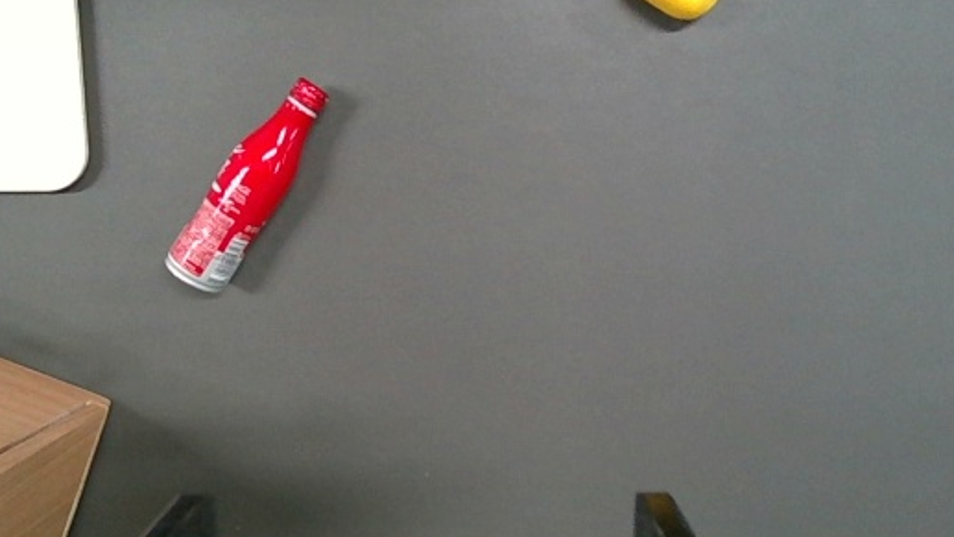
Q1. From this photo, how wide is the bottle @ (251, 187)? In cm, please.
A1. 5.2 centimeters

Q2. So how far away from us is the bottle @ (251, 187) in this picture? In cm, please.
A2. 55.0 centimeters

